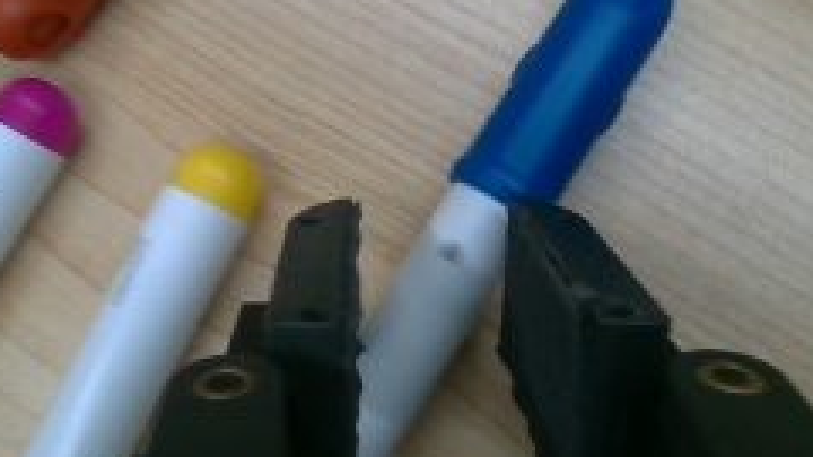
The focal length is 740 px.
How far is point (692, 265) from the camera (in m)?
0.121
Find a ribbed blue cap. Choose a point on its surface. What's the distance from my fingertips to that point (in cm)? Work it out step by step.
Where the fingertips would meet: pixel (425, 263), depth ≈ 11.2 cm
Ribbed blue cap: pixel (560, 103), depth ≈ 11.3 cm
Forward = object depth − fingertip depth = 11.3 − 11.2 = 0.1 cm
Right of the fingertips ≈ 2.1 cm
Down from the fingertips ≈ -2.5 cm
Distance = √(forward² + right² + down²) = √(0.1² + 2.1² + (-2.5)²) = 3.3 cm
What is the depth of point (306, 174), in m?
0.127
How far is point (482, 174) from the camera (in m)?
0.110
